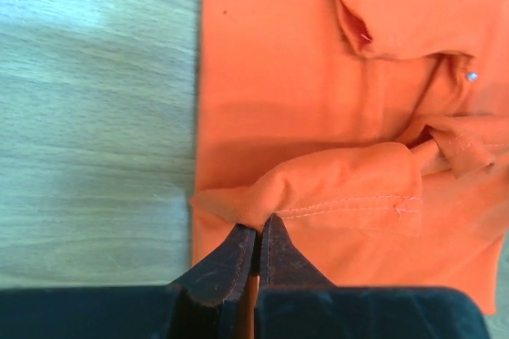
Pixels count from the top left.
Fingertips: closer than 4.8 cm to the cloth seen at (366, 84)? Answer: no
